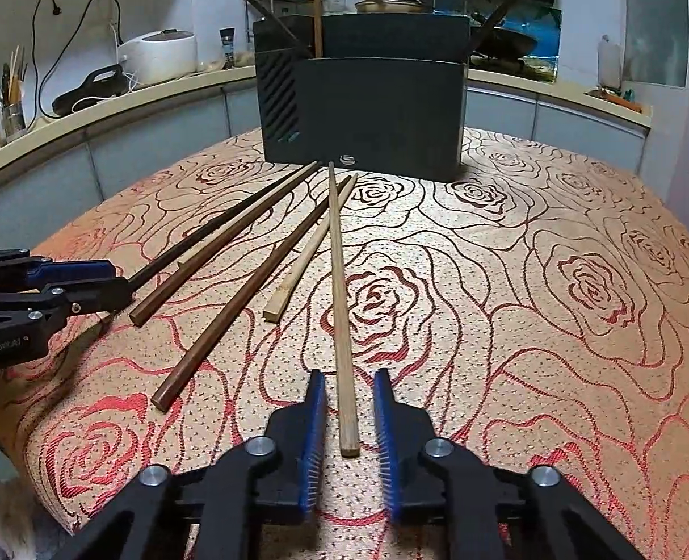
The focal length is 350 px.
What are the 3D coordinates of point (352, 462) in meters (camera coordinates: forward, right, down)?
(0.105, 0.003, 0.060)

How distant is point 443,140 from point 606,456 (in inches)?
10.63

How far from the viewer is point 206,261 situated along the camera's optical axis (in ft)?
0.671

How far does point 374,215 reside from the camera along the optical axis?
25.0cm

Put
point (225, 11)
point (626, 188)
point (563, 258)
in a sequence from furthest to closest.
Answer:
point (225, 11) → point (626, 188) → point (563, 258)

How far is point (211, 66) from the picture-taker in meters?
1.097

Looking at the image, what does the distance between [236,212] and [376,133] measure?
14.9 cm

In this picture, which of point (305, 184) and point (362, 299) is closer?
point (362, 299)

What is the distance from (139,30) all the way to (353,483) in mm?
1652

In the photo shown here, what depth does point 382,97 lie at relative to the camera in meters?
0.281

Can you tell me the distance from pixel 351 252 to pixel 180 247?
0.376 ft

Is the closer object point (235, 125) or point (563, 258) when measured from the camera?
point (563, 258)

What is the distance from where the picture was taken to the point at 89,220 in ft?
0.924

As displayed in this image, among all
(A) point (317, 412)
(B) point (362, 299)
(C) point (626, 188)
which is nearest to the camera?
(A) point (317, 412)

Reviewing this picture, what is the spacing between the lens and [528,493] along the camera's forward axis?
0.060 meters

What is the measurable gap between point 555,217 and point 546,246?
0.199 ft

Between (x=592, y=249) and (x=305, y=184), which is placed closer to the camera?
(x=592, y=249)

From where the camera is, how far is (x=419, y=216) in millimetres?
248

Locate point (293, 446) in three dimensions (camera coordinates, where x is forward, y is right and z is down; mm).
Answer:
(80, -13, 42)

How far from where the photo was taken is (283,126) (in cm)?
33.8

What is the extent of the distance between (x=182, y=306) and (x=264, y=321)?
50 mm

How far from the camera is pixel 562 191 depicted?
1.009ft

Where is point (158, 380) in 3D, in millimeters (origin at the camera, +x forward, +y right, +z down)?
(132, -81, 42)
